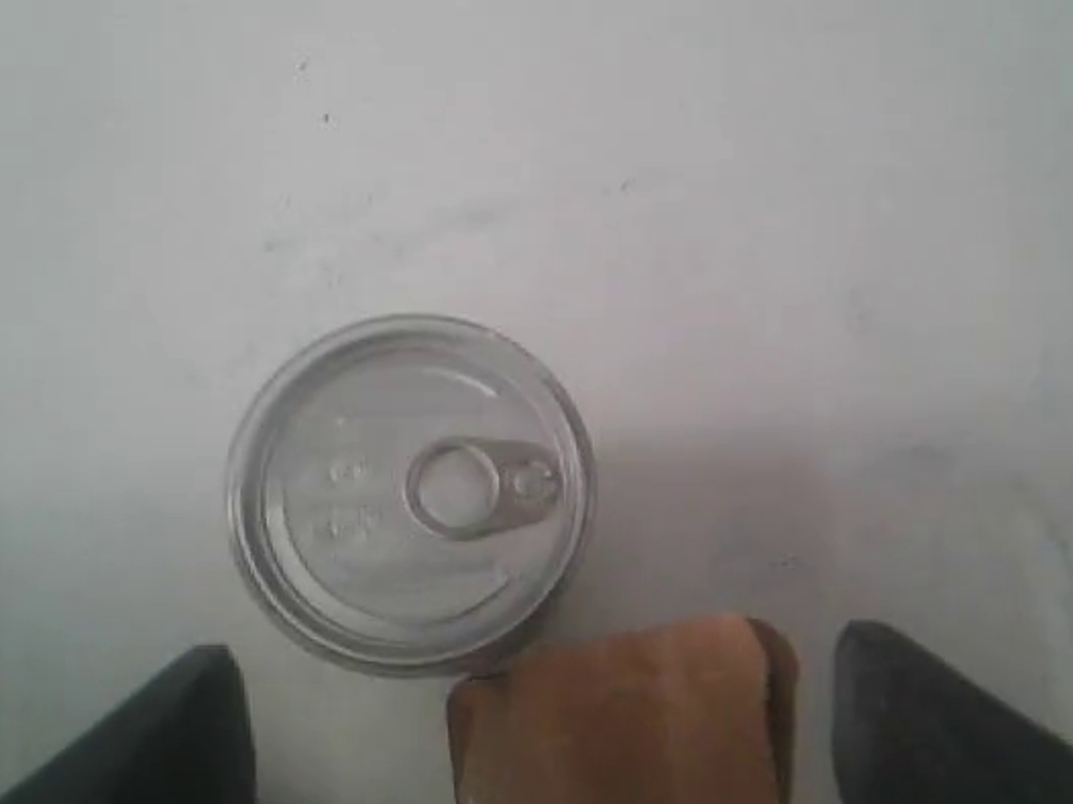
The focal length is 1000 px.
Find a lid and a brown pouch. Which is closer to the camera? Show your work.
Lid: pixel (410, 477), depth ~ 20.6 cm
Brown pouch: pixel (624, 764), depth ~ 17.6 cm
Compare the depths: 17.6 < 20.6
Closer: brown pouch
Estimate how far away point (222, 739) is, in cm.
11.0
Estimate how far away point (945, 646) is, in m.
0.312
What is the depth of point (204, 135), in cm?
35.8
